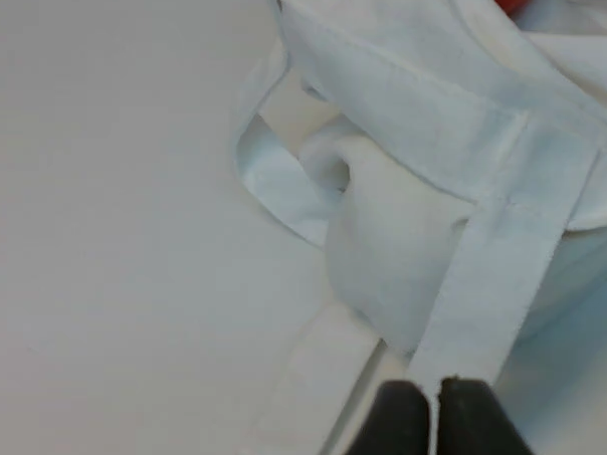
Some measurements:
Prompt: which of the spot at (528,105) and the spot at (131,135) does the camera see from farther away
Response: the spot at (131,135)

Prompt: Depth reading at the spot at (63,331)?
Response: 324 millimetres

Prompt: What is the Euclidean distance between the spot at (571,342) and the spot at (131,135)?
Response: 213 millimetres

Prompt: From this vantage point, how far off is the spot at (591,200)?
Response: 220 millimetres

Prompt: Does the spot at (44,332) appear deeper in the image than the spot at (467,367)?
Response: yep

Prompt: what is distance of the spot at (571,342) to the camera
Response: 286 millimetres

Prompt: Q: distance between the spot at (591,200) and the spot at (63,331)?
Response: 190 millimetres

